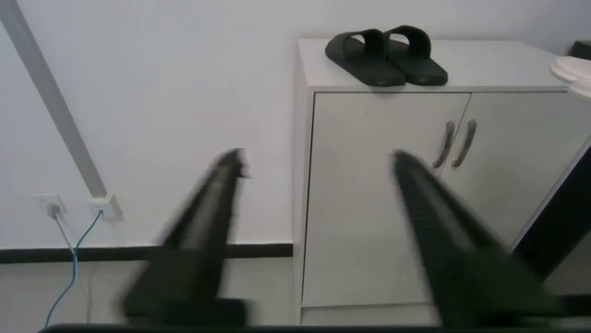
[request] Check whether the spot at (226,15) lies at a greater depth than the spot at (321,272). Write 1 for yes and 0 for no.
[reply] 0
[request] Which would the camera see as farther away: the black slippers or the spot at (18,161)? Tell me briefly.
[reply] The spot at (18,161), I'd say.
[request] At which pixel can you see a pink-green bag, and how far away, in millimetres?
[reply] There isn't a pink-green bag in this view.
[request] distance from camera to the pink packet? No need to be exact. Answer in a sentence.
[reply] I'd need a view that shows the pink packet, and this one doesn't.
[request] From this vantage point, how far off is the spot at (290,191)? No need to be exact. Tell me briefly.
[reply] Roughly 751mm.
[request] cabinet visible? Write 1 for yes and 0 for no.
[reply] 1
